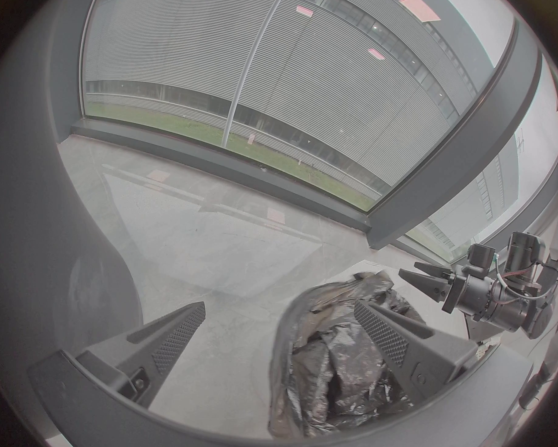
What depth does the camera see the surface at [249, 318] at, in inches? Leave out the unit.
11.5

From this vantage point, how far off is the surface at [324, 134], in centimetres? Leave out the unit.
44.2

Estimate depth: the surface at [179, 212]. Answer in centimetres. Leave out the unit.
36.4

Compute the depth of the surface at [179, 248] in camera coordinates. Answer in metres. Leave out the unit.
0.314

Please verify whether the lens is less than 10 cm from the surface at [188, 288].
No.

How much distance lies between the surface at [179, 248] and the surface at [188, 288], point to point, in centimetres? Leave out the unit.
9.3

